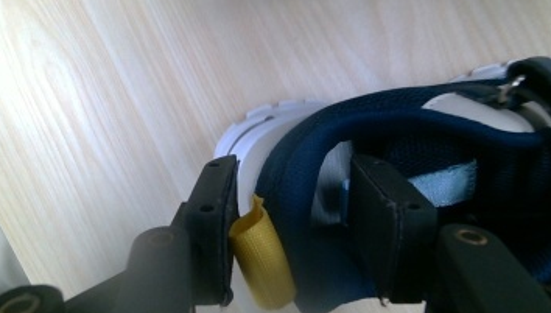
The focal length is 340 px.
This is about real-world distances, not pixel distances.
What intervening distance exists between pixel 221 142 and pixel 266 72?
0.046m

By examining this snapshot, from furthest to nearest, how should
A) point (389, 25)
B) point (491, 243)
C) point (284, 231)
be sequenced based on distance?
1. point (389, 25)
2. point (284, 231)
3. point (491, 243)

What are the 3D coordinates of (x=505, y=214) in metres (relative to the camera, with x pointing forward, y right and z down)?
(0.120, 0.080, 0.020)

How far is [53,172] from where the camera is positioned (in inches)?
7.61

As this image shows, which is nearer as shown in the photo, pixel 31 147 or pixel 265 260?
pixel 265 260

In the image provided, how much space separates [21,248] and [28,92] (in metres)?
0.093

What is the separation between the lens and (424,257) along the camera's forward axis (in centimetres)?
7.4

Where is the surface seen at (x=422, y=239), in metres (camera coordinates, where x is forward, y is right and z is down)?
(0.073, 0.032, 0.018)

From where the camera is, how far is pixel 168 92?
189 millimetres

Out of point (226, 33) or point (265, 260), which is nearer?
point (265, 260)

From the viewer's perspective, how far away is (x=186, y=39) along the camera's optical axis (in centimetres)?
18.7

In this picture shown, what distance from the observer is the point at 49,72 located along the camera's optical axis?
19.0cm

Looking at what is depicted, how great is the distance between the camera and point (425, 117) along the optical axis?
0.371ft

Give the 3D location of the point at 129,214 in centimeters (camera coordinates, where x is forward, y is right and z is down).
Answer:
(19.4, -8.5, 3.4)

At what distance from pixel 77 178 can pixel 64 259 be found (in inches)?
1.98

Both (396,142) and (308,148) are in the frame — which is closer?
(308,148)

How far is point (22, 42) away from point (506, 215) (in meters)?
0.251

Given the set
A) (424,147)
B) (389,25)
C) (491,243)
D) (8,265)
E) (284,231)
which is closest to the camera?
(491,243)

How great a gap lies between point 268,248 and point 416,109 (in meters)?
0.068

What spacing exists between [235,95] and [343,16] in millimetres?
72

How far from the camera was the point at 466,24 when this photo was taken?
0.596ft

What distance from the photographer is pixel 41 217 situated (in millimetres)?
195

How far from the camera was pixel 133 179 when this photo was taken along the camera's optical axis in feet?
0.633
